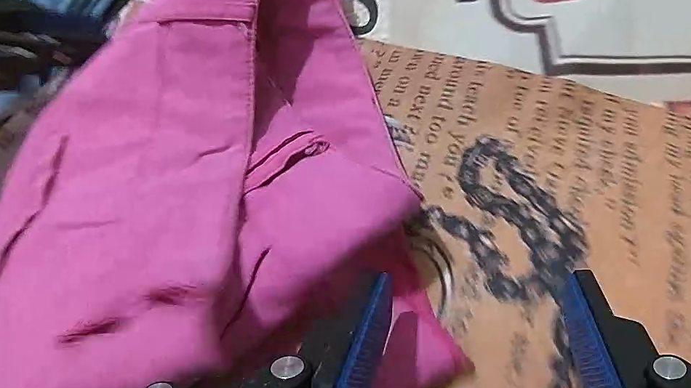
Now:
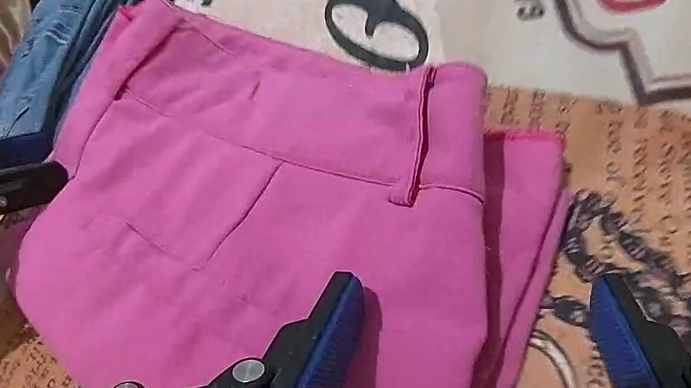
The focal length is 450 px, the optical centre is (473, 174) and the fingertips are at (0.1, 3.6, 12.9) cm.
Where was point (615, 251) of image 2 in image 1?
[505, 185]
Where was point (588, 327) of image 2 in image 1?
[472, 240]
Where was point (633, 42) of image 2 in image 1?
[550, 26]
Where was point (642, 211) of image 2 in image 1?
[534, 158]
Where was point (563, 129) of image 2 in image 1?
[475, 88]
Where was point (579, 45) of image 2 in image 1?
[503, 25]
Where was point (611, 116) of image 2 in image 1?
[519, 82]
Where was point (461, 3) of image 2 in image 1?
out of view
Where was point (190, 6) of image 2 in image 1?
out of view
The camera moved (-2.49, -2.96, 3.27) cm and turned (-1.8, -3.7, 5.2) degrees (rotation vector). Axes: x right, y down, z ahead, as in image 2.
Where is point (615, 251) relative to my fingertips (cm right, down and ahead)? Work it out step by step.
In image 1: (505, 185)
Lens distortion: small
Corrected for the turn = (505, 185) rotated by (1.8, 3.7, -5.2) degrees = (535, 167)
Parallax in y = 167 - 251 = -84 px
Pixels from centre = 167 - 174 = -7 px
Depth = (focal length * move down - pixels from centre * move ahead) / parallax = (450 * (-2.96) - (-7) * 3.27) / (-84) = (-1332 - (-22.89)) / (-84) = -1309.11 / (-84) = 15.6 cm
Right of the camera: about 5.1 cm
Down from the camera: about 2.8 cm
Offset = (right, down, depth) - fingertips = (5.1, 2.8, 15.6) - (0.1, 3.6, 12.9) = (5.0, -0.8, 2.7) cm
Between the fingers? no
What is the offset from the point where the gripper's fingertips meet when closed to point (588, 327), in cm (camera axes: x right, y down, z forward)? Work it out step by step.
In image 1: (472, 240)
Lens distortion: too large to triangulate
Depth by eye: about 13.6 cm
Right of the camera: about 3.7 cm
Down from the camera: about 5.0 cm
Offset = (right, down, depth) - fingertips = (3.7, 5.0, 13.6) - (0.1, 3.6, 12.9) = (3.6, 1.4, 0.7) cm
Between the fingers? maybe
